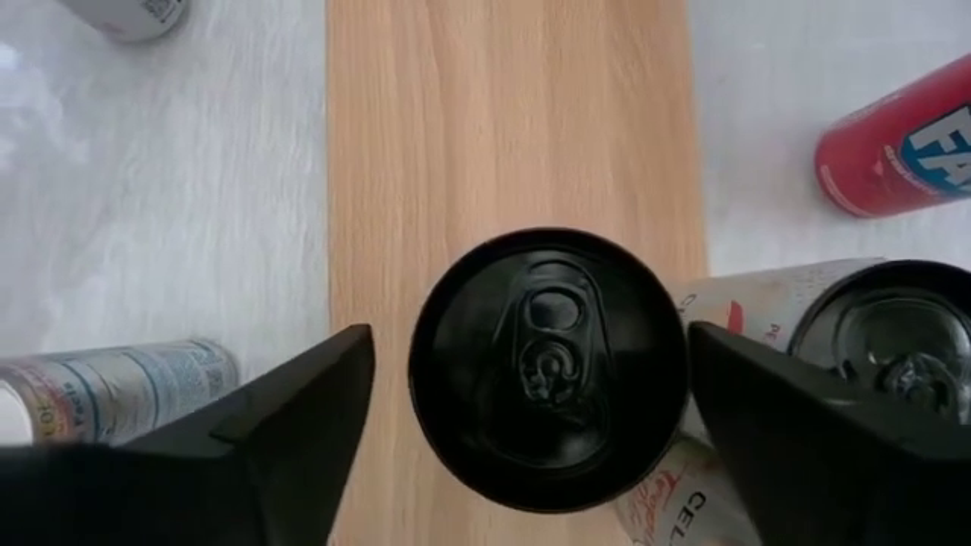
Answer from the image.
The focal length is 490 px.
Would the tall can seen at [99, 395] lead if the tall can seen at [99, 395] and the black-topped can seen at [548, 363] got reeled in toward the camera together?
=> No.
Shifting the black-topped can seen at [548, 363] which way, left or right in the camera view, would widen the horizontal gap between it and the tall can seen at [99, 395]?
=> Right.
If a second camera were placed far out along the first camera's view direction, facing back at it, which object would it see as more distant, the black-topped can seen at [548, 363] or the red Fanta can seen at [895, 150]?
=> The black-topped can.
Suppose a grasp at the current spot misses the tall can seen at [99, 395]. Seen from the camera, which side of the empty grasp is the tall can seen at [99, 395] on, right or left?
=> Left.
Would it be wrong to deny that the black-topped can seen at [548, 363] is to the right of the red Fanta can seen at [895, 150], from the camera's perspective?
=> No.
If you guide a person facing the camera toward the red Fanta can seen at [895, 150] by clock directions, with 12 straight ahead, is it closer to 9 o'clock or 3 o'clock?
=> 9 o'clock.
